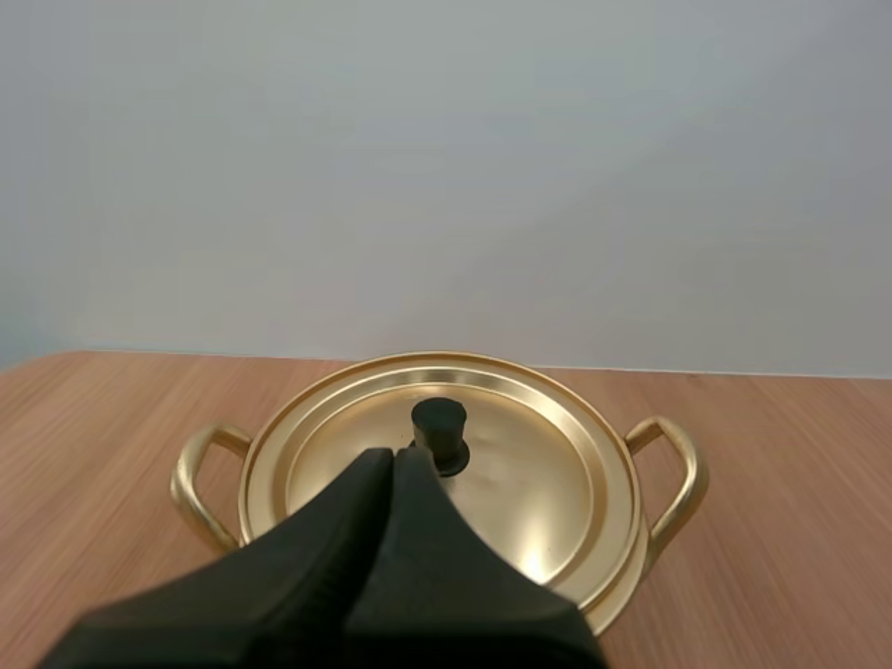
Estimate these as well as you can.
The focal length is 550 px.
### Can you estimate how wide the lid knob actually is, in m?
0.018 meters

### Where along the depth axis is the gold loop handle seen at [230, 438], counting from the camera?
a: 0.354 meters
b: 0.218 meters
b: 0.218 meters

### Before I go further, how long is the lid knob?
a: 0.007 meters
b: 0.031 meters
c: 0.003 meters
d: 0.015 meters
b: 0.031 meters

